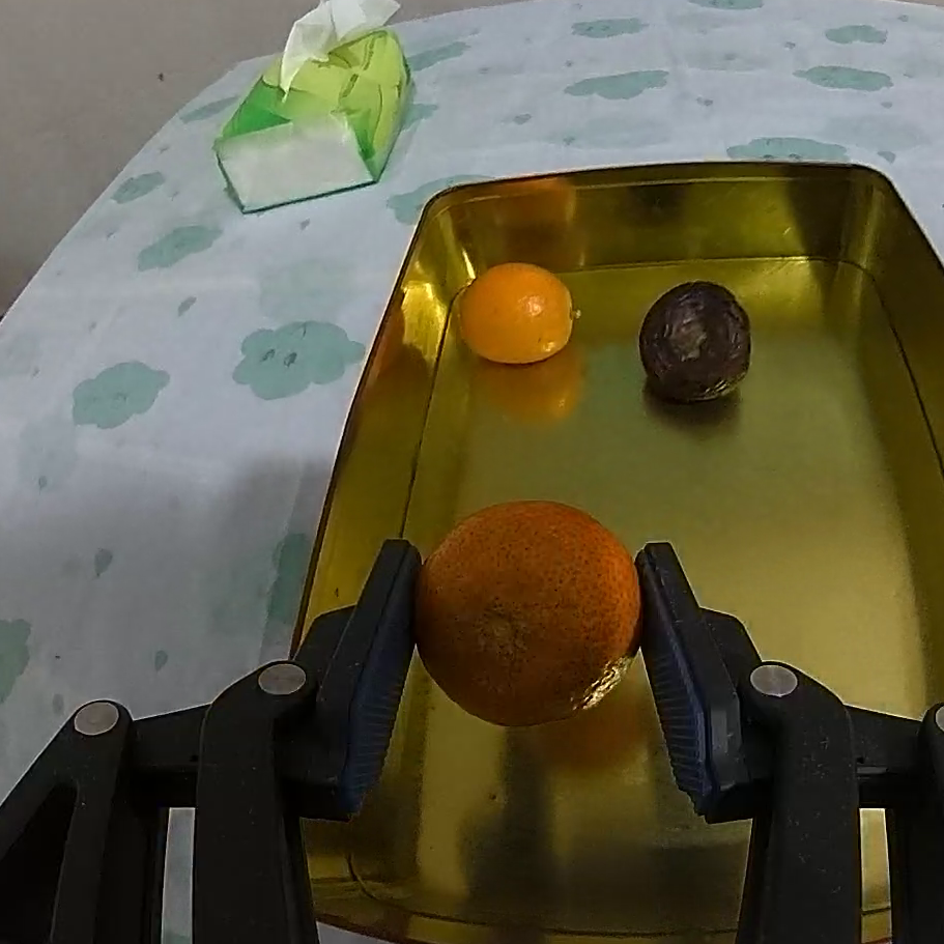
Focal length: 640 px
[request] How wide is the dark fruit at (x=696, y=329), for grasping purposes, in metres? Just the number.
[reply] 0.036
[request] Give me the range from the camera to the tissue pack. I need it in metres. Just the number.
[reply] 0.323
